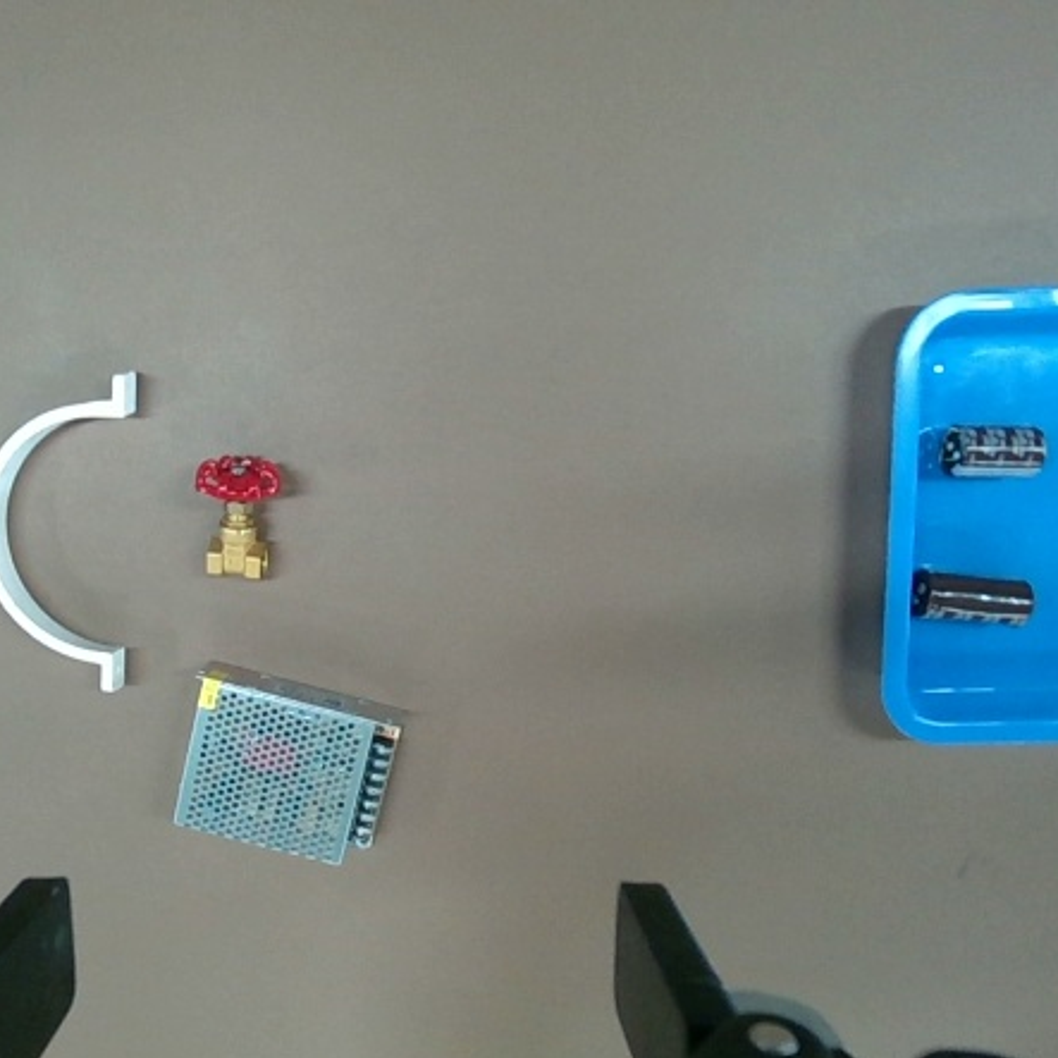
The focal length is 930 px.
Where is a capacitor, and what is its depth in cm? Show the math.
Location: (944, 595)
Edges: (914, 592), (1033, 603)
Size in pixels = √((1033 - 914)² + (603 - 592)²) = 120 px
Real size ≈ 6.7 cm
Distance from the camera = focal length × real size / size in pixels = 930 × 6.7 / 120 = 51.9 cm
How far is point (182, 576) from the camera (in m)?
0.594
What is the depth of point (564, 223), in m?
0.547
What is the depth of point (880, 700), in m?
0.583
